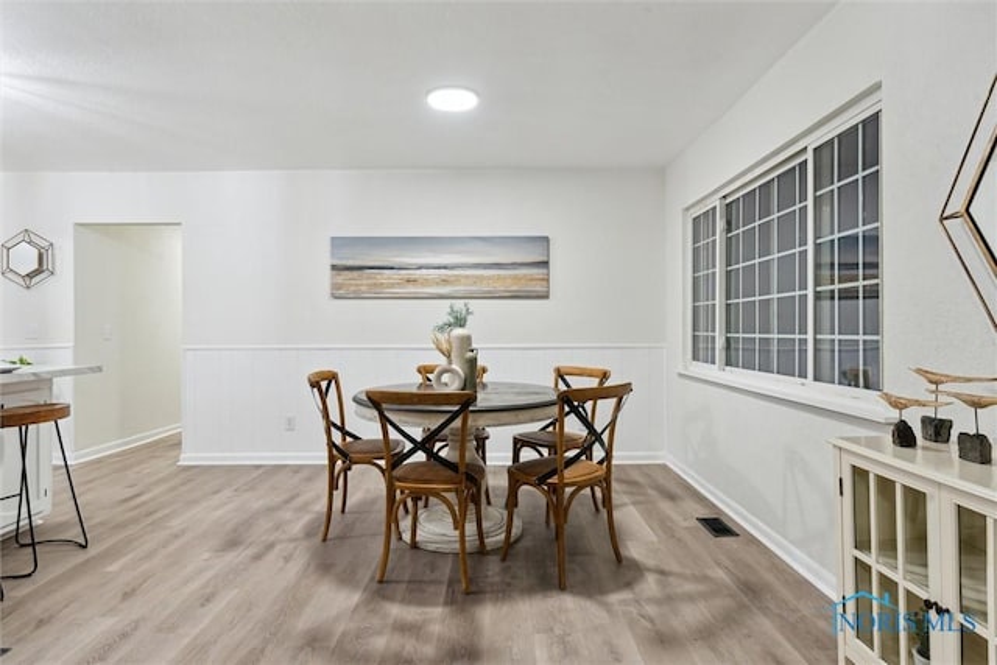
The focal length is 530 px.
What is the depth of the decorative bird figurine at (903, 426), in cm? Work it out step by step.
Edge pixels: (885, 403), (944, 403)
True size ≈ 16.7 cm
Apparent size = 944 − 885 = 59 px
Depth = focal length × true size ÷ apparent size = 530 × 16.7 ÷ 59 = 150.0 cm
